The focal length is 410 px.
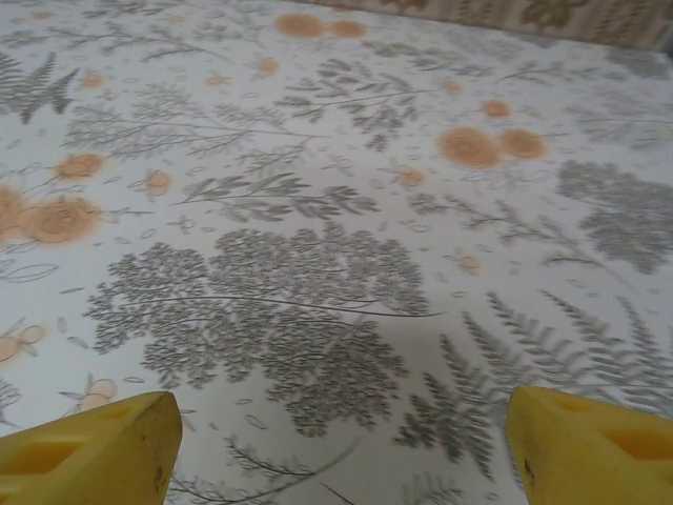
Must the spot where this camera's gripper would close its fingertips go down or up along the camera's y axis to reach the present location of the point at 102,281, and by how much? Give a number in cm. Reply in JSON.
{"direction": "up", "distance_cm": 2.2}

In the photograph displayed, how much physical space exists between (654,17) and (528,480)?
0.498 meters

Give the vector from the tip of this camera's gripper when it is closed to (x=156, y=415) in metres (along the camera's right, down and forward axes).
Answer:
(-0.038, -0.003, -0.011)

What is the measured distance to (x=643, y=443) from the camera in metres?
0.071

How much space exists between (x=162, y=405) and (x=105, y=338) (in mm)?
110

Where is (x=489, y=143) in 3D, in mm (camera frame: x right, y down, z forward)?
(102, -74, 279)

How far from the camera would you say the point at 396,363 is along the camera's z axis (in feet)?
0.600

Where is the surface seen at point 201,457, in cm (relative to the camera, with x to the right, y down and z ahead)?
(-5.2, 7.7, 15.3)

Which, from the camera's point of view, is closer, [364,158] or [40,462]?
[40,462]

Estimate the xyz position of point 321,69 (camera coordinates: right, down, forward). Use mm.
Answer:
(-14, -137, 308)

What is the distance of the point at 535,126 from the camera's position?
296mm

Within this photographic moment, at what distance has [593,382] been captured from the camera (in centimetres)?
18.8

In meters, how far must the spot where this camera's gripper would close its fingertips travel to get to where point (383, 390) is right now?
0.087

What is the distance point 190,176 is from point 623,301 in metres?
0.246

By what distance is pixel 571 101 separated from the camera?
0.322m

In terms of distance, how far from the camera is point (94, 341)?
0.569 feet

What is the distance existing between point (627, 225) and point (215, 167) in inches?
9.87

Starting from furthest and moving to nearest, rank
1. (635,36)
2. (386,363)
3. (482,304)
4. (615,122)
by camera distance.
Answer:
(635,36) > (615,122) > (482,304) > (386,363)

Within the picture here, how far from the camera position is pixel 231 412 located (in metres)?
0.163

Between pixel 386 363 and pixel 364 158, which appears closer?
pixel 386 363

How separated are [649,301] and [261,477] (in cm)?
21.4

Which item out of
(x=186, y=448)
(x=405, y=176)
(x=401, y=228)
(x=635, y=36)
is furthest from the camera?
(x=635, y=36)

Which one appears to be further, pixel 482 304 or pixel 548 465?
pixel 482 304

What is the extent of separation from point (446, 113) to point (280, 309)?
0.633ft

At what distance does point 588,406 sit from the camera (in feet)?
0.253

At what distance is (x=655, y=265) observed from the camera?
0.232m

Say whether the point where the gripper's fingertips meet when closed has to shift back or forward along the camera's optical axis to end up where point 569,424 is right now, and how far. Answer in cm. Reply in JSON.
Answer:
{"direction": "back", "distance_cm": 2.2}
